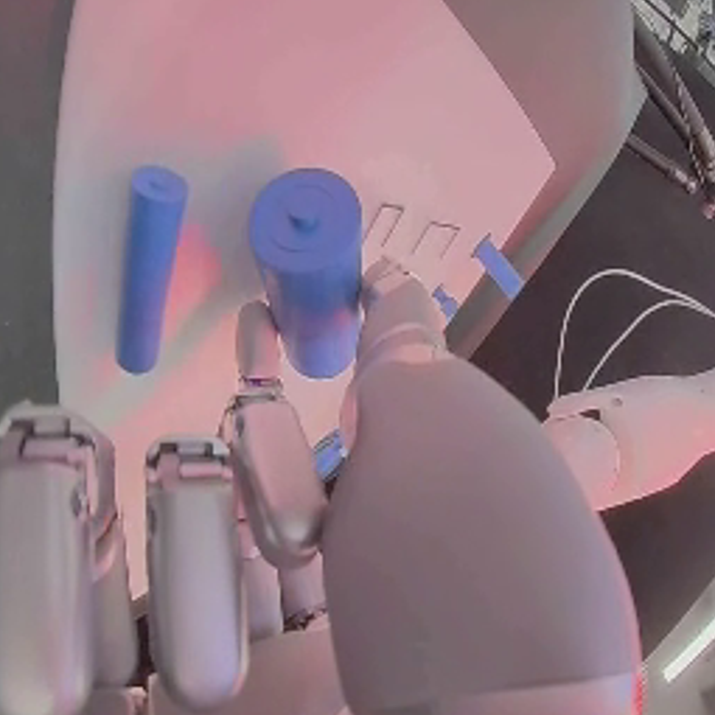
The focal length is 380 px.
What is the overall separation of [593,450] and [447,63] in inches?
13.32

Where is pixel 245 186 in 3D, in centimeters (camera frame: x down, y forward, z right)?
(-4.3, 10.9, -3.4)

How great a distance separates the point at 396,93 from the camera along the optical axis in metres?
0.13

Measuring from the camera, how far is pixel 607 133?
420 mm

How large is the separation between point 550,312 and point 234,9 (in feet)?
2.45

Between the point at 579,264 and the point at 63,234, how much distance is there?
78.2 cm

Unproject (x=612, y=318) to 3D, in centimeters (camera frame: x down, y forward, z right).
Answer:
(-6.9, 63.5, 48.9)

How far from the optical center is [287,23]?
8.4cm

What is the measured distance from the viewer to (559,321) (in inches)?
27.17

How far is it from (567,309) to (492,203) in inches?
20.28

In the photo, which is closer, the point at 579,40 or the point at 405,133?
the point at 405,133

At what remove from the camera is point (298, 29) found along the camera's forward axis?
0.09m

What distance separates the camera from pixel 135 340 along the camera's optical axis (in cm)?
9.7

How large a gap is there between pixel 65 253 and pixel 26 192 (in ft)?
0.06

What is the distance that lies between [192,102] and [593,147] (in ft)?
1.64

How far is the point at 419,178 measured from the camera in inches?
6.95

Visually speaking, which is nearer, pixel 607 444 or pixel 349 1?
pixel 349 1

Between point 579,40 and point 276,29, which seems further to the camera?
point 579,40

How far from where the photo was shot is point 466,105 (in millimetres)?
165

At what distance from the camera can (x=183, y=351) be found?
0.14 m

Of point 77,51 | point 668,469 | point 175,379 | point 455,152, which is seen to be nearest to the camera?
point 77,51

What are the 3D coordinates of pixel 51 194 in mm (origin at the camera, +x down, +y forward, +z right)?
(-34, 72, -74)

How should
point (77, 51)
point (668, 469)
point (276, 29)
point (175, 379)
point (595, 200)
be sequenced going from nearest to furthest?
point (77, 51) < point (276, 29) < point (175, 379) < point (668, 469) < point (595, 200)
